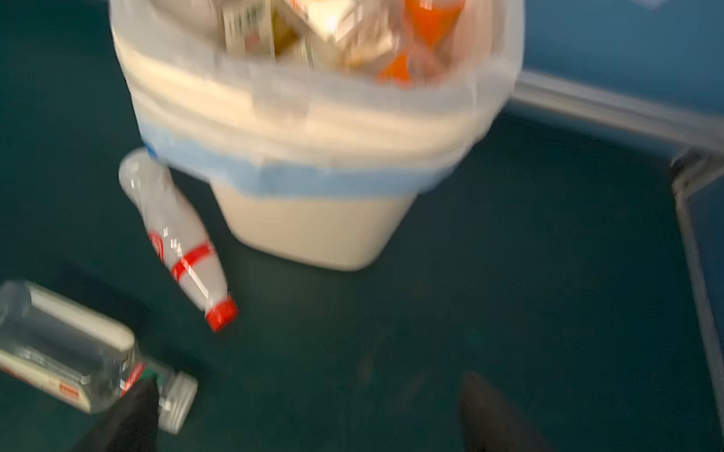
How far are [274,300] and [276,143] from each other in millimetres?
252

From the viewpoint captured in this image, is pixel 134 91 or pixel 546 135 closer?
pixel 134 91

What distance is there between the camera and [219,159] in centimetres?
23.6

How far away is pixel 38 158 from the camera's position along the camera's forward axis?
0.460 meters

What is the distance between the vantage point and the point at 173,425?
1.162ft

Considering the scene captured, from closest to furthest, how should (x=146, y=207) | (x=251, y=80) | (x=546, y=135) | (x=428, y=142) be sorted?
(x=251, y=80) → (x=428, y=142) → (x=146, y=207) → (x=546, y=135)

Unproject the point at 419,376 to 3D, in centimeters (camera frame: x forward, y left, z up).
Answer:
(43.7, -5.3, -14.0)

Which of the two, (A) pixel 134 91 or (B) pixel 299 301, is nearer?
(A) pixel 134 91

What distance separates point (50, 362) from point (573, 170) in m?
0.639

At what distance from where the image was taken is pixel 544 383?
0.456 metres

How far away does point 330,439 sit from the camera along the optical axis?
0.398 meters

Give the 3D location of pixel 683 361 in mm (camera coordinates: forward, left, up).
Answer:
(491, -328, -128)

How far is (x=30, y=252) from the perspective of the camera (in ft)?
1.354

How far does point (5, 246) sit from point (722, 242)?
0.871m

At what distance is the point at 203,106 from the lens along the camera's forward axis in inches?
8.09

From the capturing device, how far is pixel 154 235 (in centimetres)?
40.8

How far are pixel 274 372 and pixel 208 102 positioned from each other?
29.0cm

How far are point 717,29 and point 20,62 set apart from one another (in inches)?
35.90

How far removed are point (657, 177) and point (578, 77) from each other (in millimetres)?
170

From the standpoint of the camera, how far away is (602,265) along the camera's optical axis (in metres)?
0.524

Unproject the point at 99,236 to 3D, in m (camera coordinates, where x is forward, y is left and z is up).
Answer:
(0.434, 0.314, -0.012)

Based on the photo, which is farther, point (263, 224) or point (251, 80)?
point (263, 224)

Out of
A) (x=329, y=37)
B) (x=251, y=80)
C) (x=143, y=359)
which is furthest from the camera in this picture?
(x=143, y=359)
